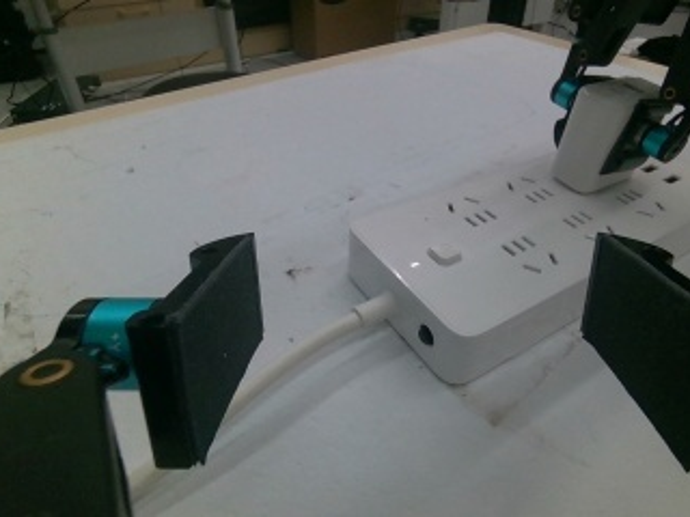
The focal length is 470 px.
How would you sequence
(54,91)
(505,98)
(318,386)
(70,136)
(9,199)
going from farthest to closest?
(54,91) > (505,98) > (70,136) > (9,199) > (318,386)

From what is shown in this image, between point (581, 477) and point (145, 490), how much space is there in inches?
5.74

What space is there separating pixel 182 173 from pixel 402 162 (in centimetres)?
14.8

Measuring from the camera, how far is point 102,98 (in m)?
2.033

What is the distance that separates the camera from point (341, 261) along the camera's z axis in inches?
9.68

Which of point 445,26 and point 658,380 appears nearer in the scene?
point 658,380

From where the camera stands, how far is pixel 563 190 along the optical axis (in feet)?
0.798

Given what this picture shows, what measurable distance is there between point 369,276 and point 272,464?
0.088 metres

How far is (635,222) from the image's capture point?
220 mm

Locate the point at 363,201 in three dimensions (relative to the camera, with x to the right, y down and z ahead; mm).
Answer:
(12, -35, 289)

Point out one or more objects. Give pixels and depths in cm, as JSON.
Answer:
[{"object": "power strip", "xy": [527, 268], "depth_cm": 19.5}]

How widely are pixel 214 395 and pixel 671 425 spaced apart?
78mm

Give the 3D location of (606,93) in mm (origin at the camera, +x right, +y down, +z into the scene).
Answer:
(129, -81, 219)

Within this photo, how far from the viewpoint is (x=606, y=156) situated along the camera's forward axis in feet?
0.739

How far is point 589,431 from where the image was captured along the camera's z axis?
0.168 m

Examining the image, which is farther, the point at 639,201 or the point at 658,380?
the point at 639,201

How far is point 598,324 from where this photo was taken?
0.099 meters

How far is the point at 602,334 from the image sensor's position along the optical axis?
0.097 m
